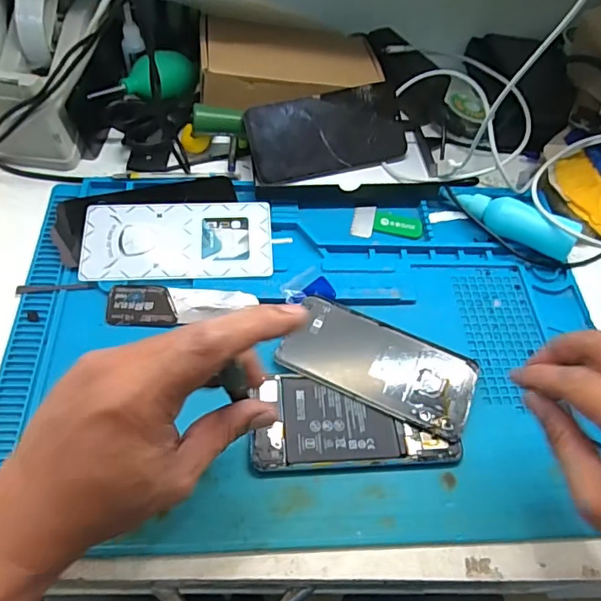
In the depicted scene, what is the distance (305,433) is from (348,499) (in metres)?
0.05

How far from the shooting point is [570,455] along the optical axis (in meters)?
0.28

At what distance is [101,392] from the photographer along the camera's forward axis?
0.23 meters

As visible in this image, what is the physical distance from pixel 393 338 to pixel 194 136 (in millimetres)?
275

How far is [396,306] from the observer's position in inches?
17.05

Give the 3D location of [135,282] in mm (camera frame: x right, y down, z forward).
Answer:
(-137, -15, 418)

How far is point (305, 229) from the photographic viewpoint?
46.7cm

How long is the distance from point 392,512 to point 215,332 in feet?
0.67

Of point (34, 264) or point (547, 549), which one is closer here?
point (547, 549)

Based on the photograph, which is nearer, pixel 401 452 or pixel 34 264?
pixel 401 452

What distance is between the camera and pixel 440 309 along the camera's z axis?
0.44 meters

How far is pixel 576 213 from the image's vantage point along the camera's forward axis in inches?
19.23

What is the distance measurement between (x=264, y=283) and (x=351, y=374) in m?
0.11

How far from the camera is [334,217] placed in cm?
48.3

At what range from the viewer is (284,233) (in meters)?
0.46

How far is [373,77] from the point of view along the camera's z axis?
52.7 cm

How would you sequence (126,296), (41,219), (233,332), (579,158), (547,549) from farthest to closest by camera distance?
(579,158) > (41,219) > (126,296) > (547,549) > (233,332)

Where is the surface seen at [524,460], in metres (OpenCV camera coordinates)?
(0.161, 0.115, 0.367)

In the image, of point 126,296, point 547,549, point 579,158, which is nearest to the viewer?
point 547,549

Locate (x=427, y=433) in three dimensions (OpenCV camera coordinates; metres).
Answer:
(0.092, 0.096, 0.369)

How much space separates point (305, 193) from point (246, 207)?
66 millimetres

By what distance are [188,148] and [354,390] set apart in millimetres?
297

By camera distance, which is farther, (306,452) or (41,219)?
(41,219)
